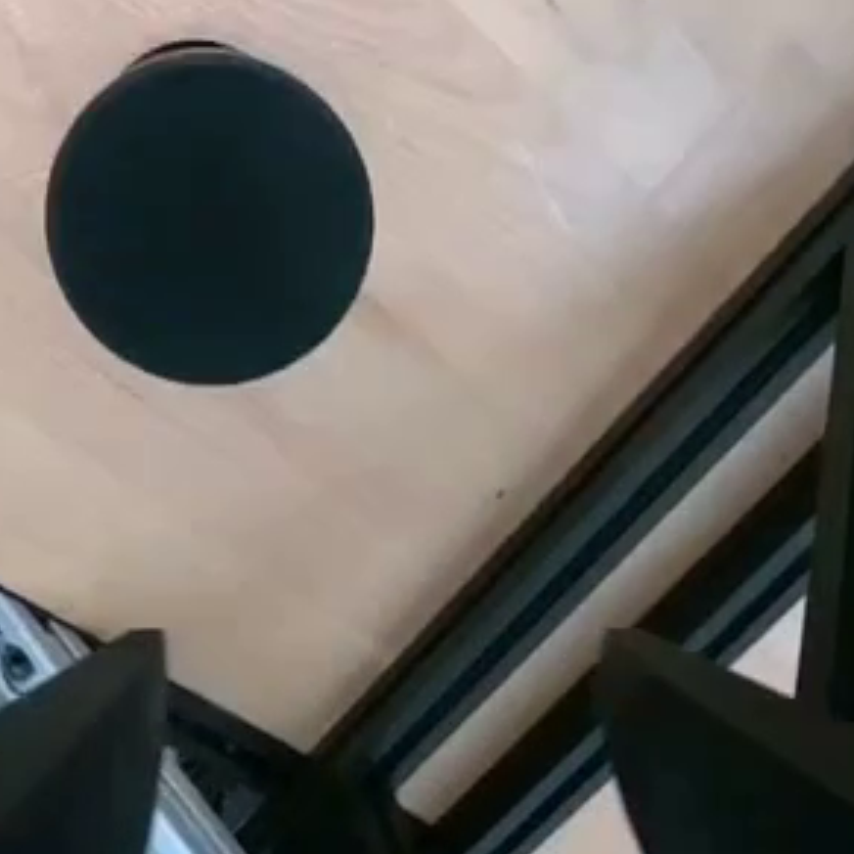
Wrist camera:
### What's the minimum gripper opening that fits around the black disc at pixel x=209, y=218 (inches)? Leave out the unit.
1.8

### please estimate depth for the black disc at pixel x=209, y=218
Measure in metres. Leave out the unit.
0.136

